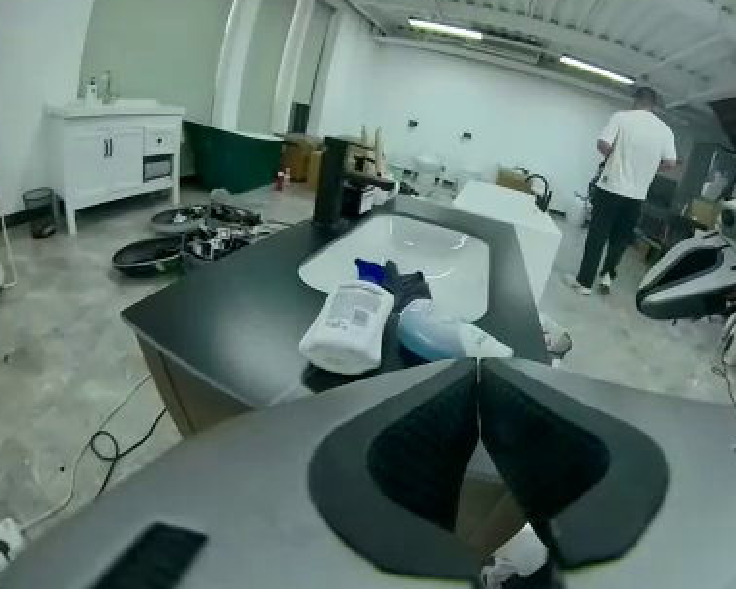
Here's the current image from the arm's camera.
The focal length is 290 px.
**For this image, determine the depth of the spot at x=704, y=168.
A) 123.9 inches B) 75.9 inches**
B)

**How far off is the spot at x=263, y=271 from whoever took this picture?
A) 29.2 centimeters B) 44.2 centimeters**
B)

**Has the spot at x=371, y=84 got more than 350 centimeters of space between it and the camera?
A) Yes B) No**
A)

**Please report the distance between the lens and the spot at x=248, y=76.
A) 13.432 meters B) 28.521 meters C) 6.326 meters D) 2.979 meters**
D)

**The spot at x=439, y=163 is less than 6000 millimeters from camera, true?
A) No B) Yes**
B)

